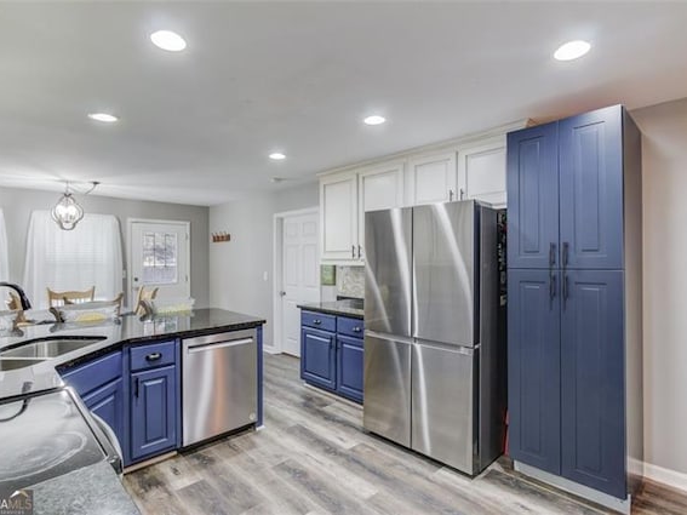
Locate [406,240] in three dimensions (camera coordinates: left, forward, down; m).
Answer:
(-0.46, 2.79, -0.12)

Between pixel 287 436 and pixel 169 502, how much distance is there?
0.99 metres

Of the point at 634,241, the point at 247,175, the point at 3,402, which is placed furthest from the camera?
the point at 247,175

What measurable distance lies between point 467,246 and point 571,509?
159cm

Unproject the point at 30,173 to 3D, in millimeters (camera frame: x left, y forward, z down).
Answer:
(3502, 4310, -937)

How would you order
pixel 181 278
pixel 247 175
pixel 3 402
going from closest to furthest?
1. pixel 3 402
2. pixel 247 175
3. pixel 181 278

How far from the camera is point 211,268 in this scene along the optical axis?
23.0 ft

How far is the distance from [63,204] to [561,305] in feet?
15.9

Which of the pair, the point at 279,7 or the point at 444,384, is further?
the point at 444,384

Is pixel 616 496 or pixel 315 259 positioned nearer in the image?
pixel 616 496

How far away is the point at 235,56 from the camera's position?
182 centimetres

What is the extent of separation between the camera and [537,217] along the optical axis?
7.90 ft

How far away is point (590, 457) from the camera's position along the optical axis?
218cm

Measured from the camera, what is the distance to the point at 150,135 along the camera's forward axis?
2994 mm

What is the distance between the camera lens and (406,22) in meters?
1.55

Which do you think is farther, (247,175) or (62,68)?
(247,175)

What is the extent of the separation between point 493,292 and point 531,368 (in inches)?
21.0

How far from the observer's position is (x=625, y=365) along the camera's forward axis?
210 centimetres

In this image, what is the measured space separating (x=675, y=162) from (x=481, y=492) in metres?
2.35

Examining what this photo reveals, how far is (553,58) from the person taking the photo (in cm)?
184

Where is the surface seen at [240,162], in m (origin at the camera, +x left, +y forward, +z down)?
(1.04, 3.88, -0.96)

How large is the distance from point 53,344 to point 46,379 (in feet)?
3.35

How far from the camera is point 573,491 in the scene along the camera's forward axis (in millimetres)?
2282
